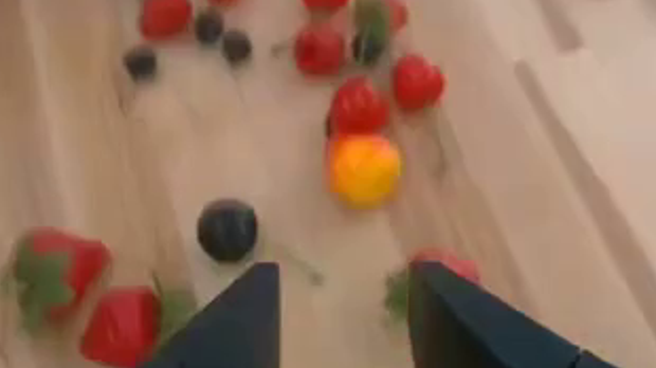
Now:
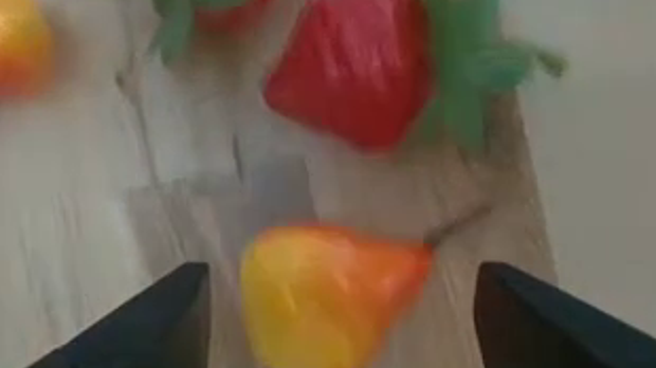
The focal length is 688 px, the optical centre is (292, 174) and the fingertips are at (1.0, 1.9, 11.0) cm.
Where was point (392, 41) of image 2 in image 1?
[139, 319]
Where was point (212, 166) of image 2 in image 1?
out of view
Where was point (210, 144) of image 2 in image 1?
out of view
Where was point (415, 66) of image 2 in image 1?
[151, 329]
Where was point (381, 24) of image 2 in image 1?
[135, 311]
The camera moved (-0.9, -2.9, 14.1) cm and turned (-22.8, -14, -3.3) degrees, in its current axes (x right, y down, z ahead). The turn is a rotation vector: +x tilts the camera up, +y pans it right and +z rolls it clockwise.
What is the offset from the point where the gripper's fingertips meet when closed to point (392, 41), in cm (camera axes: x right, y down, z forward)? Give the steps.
Match in image 1: (139, 319)
Lens distortion: small
Corrected for the turn = (139, 319) rotated by (22.8, 14, 3.3) degrees = (312, 36)
Disparity in x = 312 − 392 = -80 px
Pixels from centre = 312 − 292 = 20 px
Depth = (focal length × move right − pixels from centre × move ahead) ÷ disparity = (688 × (-0.9) − 20 × 14.1) ÷ (-80) = (-619.2 − 282) ÷ (-80) = -901.2 ÷ (-80) = 11.3 cm
Right of the camera = (x − centre x) × depth ÷ focal length = (392 − 292) × 11.3 ÷ 688 = 1.6 cm
Down from the camera = (y − centre y) × depth ÷ focal length = (41 − 174) × 11.3 ÷ 688 = -2.2 cm
Offset = (right, down, depth) − fingertips = (1.6, -2.2, 11.3) − (1.0, 1.9, 11.0) = (0.6, -4.1, 0.3) cm
If I closed now, would that point be between the fingertips? no
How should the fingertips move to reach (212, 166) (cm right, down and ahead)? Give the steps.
Match in image 1: out of view, so can't triangulate
Depth by eye ≈ 14.1 cm
Right of the camera = (x − centre x) × depth ÷ focal length = (212 − 292) × 14.1 ÷ 688 = -1.6 cm
Down from the camera = (y − centre y) × depth ÷ focal length = (166 − 174) × 14.1 ÷ 688 = -0.2 cm
Offset = (right, down, depth) − fingertips = (-1.6, -0.2, 14.1) − (1.0, 1.9, 11.0) = (-2.6, -2.1, 3.1) cm
If I closed now, would that point be between the fingertips? no
